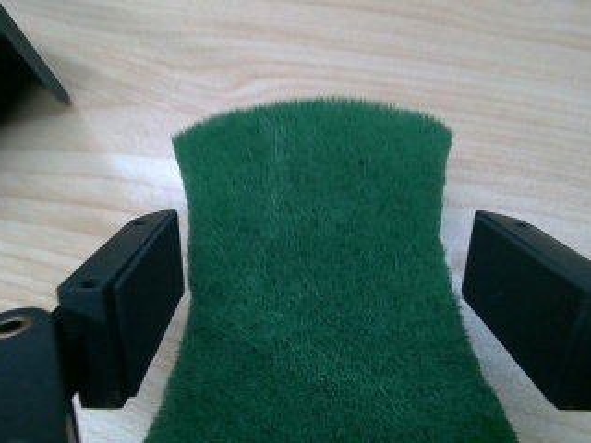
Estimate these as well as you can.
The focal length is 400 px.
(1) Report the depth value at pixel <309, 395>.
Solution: About 6.9 cm from the camera.
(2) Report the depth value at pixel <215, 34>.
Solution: About 16.7 cm from the camera.
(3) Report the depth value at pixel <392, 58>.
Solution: About 15.6 cm from the camera.
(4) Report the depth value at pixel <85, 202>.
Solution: About 13.6 cm from the camera.
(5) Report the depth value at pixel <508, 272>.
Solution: About 8.2 cm from the camera.
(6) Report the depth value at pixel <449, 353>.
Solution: About 7.2 cm from the camera.
